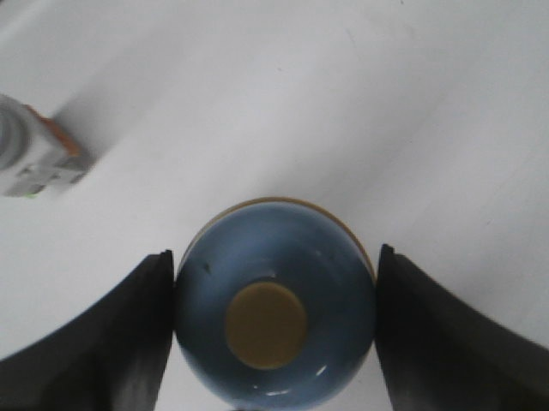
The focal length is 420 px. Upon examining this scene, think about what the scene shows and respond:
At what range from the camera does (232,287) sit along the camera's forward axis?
0.327 ft

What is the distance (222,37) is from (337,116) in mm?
78

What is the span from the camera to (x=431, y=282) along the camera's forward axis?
3.78 inches

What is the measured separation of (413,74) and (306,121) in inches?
2.52

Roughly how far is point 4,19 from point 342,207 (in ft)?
0.72

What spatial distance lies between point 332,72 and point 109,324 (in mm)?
187

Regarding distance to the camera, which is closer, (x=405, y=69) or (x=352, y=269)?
(x=352, y=269)

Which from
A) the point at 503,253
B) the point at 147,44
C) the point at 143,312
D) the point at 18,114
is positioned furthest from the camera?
the point at 147,44

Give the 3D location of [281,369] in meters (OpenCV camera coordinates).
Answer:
(0.001, 0.042, 0.098)

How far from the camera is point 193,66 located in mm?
234

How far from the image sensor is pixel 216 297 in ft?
0.33

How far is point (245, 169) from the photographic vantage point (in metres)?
0.22

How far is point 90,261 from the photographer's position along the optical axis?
0.723 feet

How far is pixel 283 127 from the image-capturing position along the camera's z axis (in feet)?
0.74

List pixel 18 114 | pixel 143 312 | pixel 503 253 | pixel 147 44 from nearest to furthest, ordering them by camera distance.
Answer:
pixel 143 312
pixel 18 114
pixel 503 253
pixel 147 44

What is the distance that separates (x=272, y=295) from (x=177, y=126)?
6.11 inches

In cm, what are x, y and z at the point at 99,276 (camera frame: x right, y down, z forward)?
(-9.1, 4.6, 21.9)

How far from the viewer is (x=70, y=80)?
234 millimetres

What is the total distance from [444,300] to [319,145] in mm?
145

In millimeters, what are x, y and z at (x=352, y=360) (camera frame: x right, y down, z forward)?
(19, 42, 102)

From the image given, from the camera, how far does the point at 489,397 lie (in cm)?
6.5

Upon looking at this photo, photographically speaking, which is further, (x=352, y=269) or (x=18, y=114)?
(x=18, y=114)
